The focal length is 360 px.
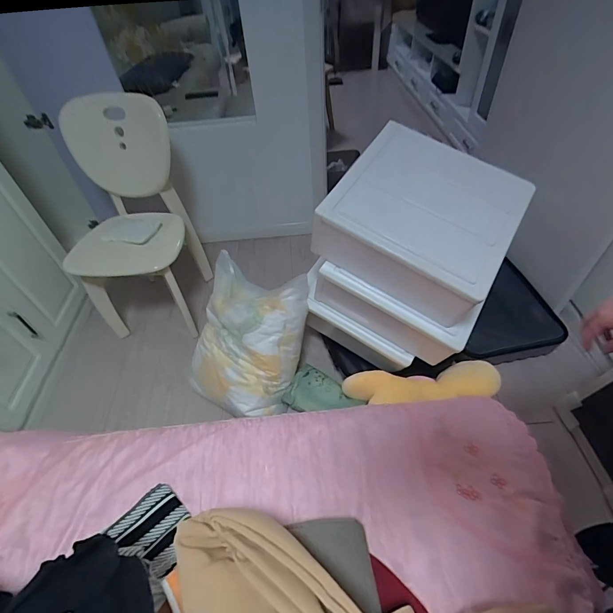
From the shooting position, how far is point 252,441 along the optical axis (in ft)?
2.720

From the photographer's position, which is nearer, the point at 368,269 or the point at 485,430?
the point at 485,430

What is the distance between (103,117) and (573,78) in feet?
5.742

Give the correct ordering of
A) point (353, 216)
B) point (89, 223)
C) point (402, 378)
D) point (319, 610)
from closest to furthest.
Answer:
point (319, 610), point (353, 216), point (402, 378), point (89, 223)

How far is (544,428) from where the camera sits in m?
1.243

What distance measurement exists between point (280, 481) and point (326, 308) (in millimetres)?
597

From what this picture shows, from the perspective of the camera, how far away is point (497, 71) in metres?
1.971

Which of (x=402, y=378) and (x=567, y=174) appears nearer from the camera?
(x=402, y=378)

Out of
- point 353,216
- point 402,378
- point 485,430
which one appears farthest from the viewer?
point 402,378

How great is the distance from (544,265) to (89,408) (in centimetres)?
190.6

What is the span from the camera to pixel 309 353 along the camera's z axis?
1438 mm

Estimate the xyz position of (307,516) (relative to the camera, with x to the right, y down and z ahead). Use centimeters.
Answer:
(0.2, 42.2, 71.3)

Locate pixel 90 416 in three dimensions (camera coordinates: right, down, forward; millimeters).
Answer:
(-853, 436, 1407)

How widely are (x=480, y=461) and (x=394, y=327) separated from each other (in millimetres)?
433

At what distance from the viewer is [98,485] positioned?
765 millimetres

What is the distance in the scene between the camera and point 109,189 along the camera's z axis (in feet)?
4.799

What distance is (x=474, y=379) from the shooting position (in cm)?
114.8

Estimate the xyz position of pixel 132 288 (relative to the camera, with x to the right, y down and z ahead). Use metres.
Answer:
(-0.740, -0.078, 1.513)

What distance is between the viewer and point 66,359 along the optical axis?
4.748ft

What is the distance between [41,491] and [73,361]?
0.818 meters

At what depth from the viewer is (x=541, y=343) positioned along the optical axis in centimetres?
135.0

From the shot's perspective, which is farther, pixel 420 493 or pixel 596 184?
pixel 596 184

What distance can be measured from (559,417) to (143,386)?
162.4 cm
